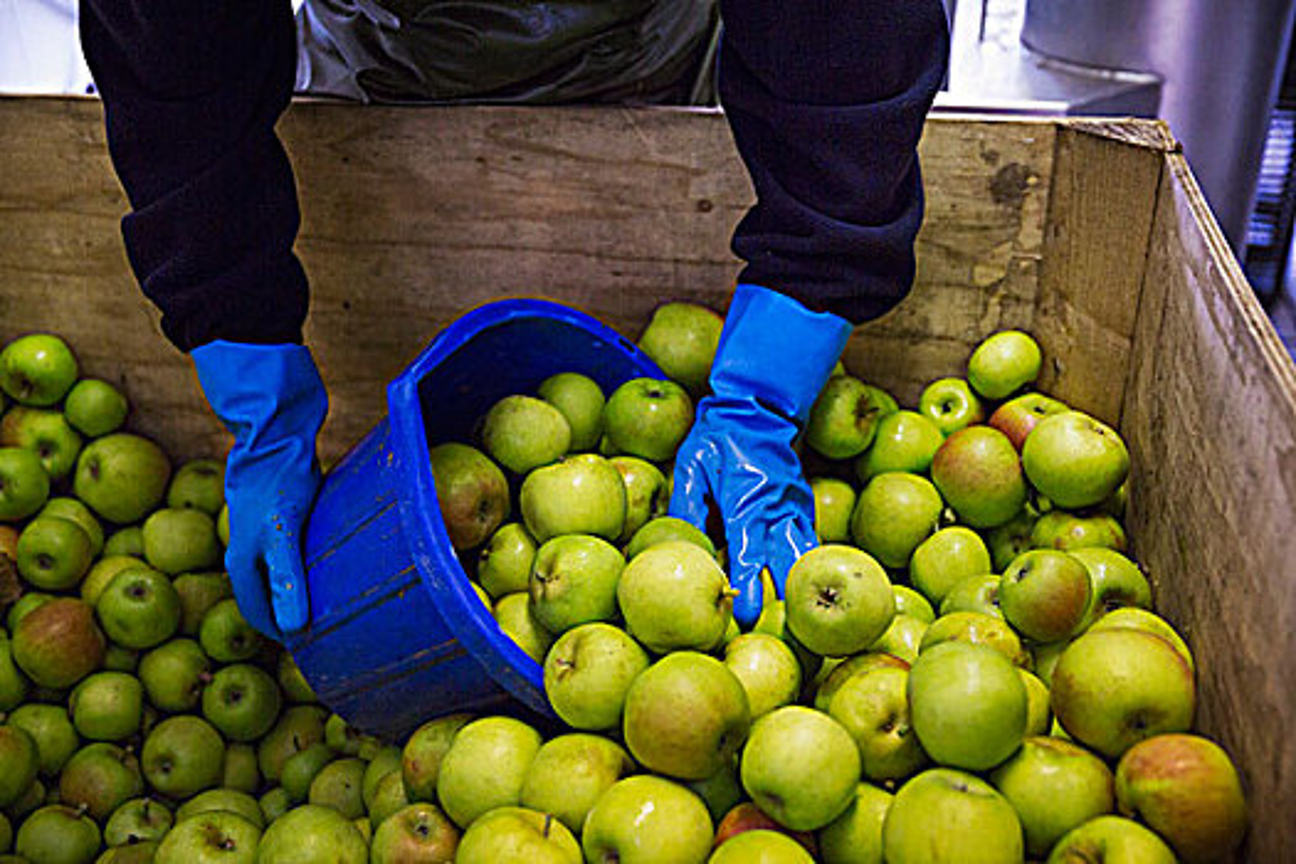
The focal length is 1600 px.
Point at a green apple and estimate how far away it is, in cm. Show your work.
Location: (1121, 689)
Endpoints: (1052, 692), (1193, 687)
Size in pixels = √((1193 − 1052)² + (692 − 687)²) = 141 px
Actual size ≈ 7.6 cm
Distance from the camera = focal length × actual size ÷ size in pixels = 1600 × 7.6 ÷ 141 = 86.2 cm
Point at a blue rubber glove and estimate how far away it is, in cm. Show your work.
Location: (759, 438)
Endpoints: (739, 623), (776, 292)
Size in pixels = √((776 − 739)² + (623 − 292)²) = 333 px
Actual size ≈ 22.3 cm
Distance from the camera = focal length × actual size ÷ size in pixels = 1600 × 22.3 ÷ 333 = 107.1 cm
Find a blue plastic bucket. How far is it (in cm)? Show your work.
Location: (401, 536)
Endpoints: (356, 724), (519, 299)
Size in pixels = √((519 − 356)² + (724 − 299)²) = 455 px
Actual size ≈ 28.6 cm
Distance from the camera = focal length × actual size ÷ size in pixels = 1600 × 28.6 ÷ 455 = 100.6 cm
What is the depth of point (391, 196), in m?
1.22
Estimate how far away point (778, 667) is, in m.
0.93
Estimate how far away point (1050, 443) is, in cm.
105.5
